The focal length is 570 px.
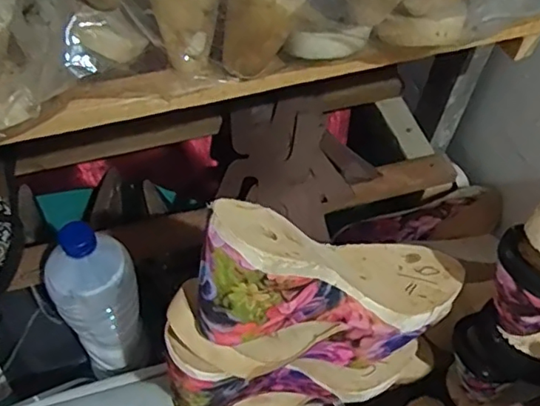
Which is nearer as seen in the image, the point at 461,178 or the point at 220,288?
the point at 220,288

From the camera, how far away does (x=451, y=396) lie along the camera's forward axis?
21.43 inches

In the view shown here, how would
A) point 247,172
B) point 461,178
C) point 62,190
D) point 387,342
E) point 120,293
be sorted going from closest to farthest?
point 387,342
point 120,293
point 247,172
point 461,178
point 62,190

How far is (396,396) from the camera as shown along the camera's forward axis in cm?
53.3

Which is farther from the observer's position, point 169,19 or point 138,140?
point 138,140

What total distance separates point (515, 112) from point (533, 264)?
0.407 meters

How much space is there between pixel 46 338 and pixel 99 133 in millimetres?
273

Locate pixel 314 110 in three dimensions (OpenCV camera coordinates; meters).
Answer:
(0.058, -0.120, 0.738)

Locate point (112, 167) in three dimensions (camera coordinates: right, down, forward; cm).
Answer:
(-24.7, -5.6, 89.4)

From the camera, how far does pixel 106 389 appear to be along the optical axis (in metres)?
0.616

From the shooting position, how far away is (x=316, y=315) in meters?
0.399

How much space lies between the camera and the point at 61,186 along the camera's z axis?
917 millimetres

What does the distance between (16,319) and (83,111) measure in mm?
492

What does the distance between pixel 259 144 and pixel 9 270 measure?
321 mm

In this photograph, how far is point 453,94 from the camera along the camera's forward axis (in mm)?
750

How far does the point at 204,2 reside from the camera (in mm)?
410

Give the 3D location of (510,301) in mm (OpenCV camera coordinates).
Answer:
(174, 71, 414)

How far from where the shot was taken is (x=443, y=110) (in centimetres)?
77.1

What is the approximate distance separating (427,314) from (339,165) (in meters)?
0.325

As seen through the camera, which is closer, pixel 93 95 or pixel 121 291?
pixel 93 95

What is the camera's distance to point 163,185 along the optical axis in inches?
37.94

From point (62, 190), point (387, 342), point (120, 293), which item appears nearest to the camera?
point (387, 342)
